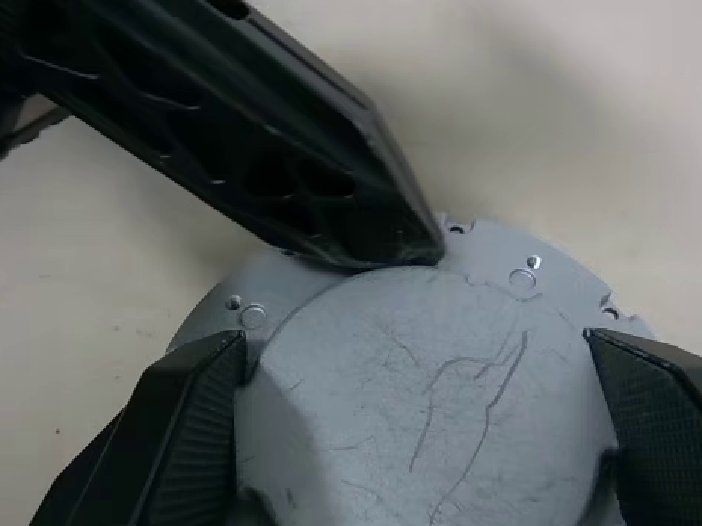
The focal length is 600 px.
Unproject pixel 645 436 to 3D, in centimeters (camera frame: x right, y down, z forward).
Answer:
(4.0, 2.3, 8.0)

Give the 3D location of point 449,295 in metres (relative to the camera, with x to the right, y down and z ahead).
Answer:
(0.017, 0.006, 0.103)

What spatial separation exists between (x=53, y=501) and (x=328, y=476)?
0.124 feet

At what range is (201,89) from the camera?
86mm

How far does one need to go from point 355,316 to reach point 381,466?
0.026 meters

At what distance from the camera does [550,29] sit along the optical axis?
0.203 meters

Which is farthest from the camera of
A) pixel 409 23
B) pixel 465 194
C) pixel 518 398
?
pixel 409 23

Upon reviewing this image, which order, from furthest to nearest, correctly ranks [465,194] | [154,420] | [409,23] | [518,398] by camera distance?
[409,23]
[465,194]
[518,398]
[154,420]

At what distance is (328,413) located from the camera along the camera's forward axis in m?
0.091

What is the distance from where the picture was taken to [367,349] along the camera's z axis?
0.097 m

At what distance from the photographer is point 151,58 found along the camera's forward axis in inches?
3.35

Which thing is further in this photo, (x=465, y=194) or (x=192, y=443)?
(x=465, y=194)

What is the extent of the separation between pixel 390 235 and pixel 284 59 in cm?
3.5

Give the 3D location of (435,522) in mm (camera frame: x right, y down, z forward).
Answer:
(12, 36, 81)

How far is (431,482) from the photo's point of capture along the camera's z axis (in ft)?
0.277

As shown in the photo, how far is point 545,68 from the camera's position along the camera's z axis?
193 millimetres

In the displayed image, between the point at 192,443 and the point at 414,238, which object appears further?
the point at 414,238

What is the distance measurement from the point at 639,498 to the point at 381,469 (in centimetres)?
3.6

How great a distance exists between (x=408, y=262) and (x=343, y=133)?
0.028m

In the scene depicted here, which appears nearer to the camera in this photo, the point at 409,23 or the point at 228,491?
the point at 228,491

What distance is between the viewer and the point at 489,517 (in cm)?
8.2

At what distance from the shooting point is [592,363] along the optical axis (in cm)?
9.6

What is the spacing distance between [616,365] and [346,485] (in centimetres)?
4.4
